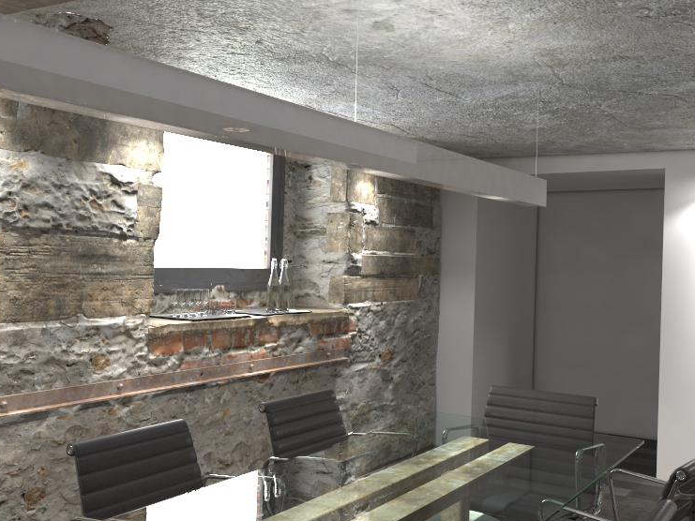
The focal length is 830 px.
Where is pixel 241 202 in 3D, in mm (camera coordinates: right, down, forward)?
(-615, -334, 4808)

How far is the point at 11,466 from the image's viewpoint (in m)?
3.08

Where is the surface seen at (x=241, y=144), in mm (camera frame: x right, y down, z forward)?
(-232, -254, 1817)

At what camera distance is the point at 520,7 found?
2.47m

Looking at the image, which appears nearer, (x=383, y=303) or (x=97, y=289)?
(x=97, y=289)

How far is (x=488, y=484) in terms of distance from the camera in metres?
2.54

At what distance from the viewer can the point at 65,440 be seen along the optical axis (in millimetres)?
3264

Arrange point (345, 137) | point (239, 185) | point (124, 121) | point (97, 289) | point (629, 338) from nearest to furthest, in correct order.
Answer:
1. point (124, 121)
2. point (345, 137)
3. point (97, 289)
4. point (239, 185)
5. point (629, 338)

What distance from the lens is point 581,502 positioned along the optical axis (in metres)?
3.39

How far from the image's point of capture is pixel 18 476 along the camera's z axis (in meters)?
3.10

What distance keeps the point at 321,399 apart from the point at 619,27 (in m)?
1.79

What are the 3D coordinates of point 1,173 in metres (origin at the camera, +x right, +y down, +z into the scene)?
(-1.25, -0.31, 2.99)

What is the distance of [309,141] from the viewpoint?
6.45 ft

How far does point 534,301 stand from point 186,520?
18.1 feet

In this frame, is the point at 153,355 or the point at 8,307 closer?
the point at 8,307

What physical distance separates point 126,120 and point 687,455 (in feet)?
15.9

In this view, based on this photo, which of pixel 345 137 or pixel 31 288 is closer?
pixel 345 137

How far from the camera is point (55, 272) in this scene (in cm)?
321

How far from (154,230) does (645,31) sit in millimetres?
2140

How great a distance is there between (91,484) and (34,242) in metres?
1.14

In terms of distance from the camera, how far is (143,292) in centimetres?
362

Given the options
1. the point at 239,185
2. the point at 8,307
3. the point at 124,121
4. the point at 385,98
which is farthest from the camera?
the point at 239,185

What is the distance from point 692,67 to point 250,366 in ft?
8.01
